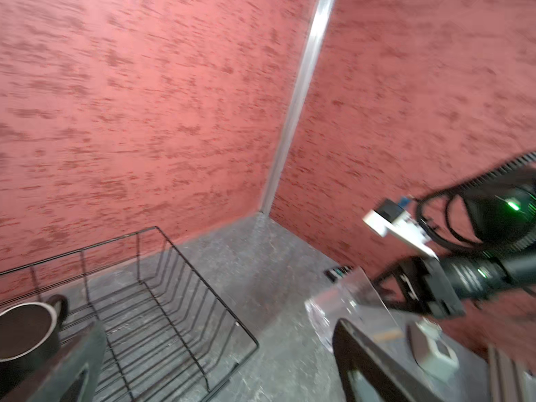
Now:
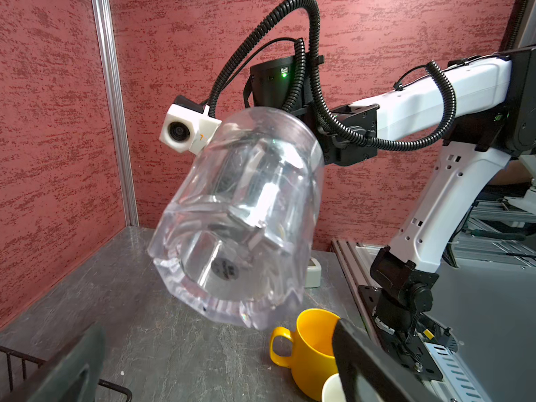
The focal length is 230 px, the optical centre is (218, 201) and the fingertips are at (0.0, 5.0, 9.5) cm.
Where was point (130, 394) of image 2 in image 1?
[257, 345]
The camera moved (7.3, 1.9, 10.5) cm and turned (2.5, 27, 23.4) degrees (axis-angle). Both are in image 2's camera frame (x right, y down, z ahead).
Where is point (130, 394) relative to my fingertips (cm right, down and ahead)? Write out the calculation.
In image 1: (257, 345)
Lens distortion: small, but non-square pixels can throw off triangulation
Depth by eye ~ 24.8 cm
Right of the camera ~ -9.5 cm
Down from the camera ~ 19.6 cm
From the fingertips = (right, down, depth) - fingertips = (-9.5, 19.6, 24.8) - (0.0, 5.0, 9.5) = (-9.5, 14.6, 15.3) cm
Between the fingers? no
